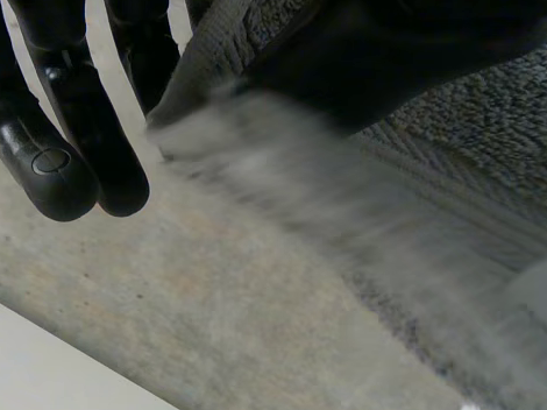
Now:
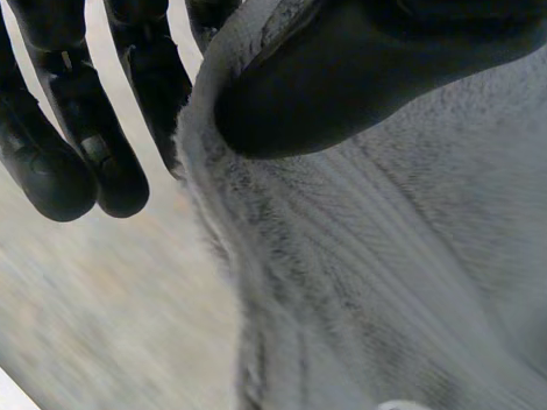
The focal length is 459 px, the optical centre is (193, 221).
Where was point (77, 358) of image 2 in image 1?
[180, 352]
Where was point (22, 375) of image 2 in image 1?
[140, 377]
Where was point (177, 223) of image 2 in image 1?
[232, 219]
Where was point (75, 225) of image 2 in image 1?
[147, 244]
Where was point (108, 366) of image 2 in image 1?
[208, 352]
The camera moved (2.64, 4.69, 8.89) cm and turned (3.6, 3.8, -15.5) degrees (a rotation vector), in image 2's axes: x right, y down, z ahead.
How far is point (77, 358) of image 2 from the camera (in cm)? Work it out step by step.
In image 1: (180, 352)
Lens distortion: small
With the camera's turn undone = (180, 352) rotated by (-3.6, -3.8, 15.5) degrees = (110, 372)
Disparity in x = 110 - 77 = 33 px
Pixels from centre = 110 - 193 = -83 px
Depth = (focal length * move right - pixels from centre * move ahead) / disparity = (459 * 2.64 - (-83) * 8.89) / 33 = (1211.76 - (-737.87)) / 33 = 1949.63 / 33 = 59.1 cm
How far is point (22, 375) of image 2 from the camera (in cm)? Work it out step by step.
In image 1: (140, 377)
Lens distortion: small
With the camera's turn undone = (140, 377) rotated by (-3.6, -3.8, 15.5) degrees = (62, 387)
Disparity in x = 62 - 22 = 40 px
Pixels from centre = 62 - 193 = -131 px
Depth = (focal length * move right - pixels from centre * move ahead) / disparity = (459 * 2.64 - (-131) * 8.89) / 40 = (1211.76 - (-1164.59)) / 40 = 2376.35 / 40 = 59.4 cm
